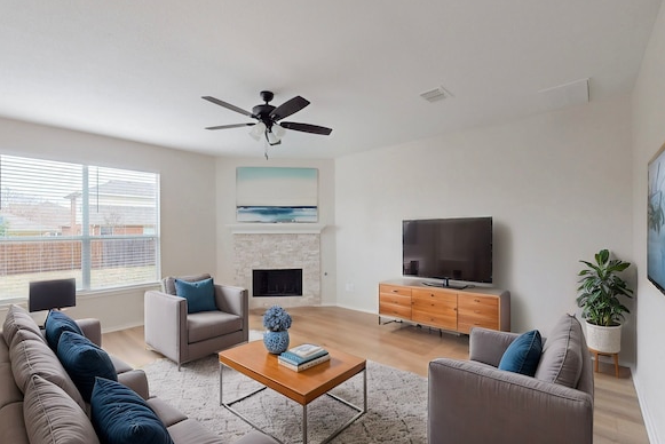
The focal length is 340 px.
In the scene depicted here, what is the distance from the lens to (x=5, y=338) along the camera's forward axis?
5.86 feet

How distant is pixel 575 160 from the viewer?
3605mm

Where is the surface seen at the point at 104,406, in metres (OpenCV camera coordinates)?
(-0.82, 0.67, 1.18)

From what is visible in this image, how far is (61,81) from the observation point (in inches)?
113

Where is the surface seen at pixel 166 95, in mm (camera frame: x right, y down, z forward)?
(-1560, -1184, 3168)

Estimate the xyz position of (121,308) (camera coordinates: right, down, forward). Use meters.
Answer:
(-2.91, 1.20, 4.57)

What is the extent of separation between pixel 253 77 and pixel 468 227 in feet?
9.74

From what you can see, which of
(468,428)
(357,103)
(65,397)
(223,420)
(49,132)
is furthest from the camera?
(49,132)

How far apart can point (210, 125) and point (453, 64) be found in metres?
2.76

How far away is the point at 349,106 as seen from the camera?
353cm

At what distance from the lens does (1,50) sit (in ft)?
7.80

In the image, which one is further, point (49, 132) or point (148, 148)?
point (148, 148)

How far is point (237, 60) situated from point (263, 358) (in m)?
2.25

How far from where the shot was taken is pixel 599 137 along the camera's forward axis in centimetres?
347

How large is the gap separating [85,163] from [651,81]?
5759 millimetres

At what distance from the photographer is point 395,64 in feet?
8.67

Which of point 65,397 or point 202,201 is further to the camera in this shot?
point 202,201

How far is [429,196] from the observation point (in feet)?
15.6

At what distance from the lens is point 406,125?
13.7 feet

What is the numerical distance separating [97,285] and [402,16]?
477 centimetres

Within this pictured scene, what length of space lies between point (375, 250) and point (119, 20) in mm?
4245

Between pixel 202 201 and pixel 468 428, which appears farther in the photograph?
pixel 202 201

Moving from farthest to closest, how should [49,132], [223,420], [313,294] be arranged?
[313,294]
[49,132]
[223,420]
